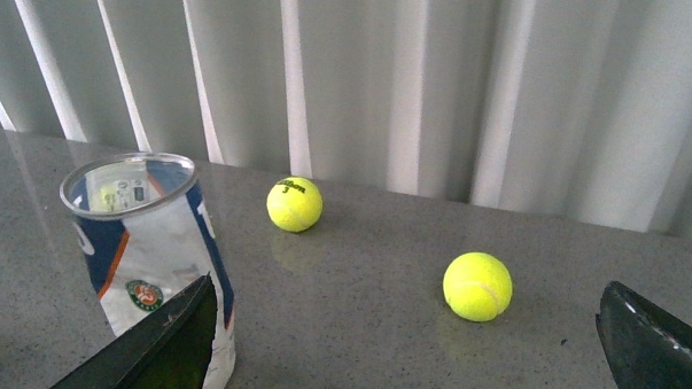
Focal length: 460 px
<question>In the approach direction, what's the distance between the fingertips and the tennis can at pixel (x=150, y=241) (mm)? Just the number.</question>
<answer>139</answer>
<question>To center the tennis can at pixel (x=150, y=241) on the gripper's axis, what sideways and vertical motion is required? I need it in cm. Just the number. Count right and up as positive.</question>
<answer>[-13.3, -9.0]</answer>
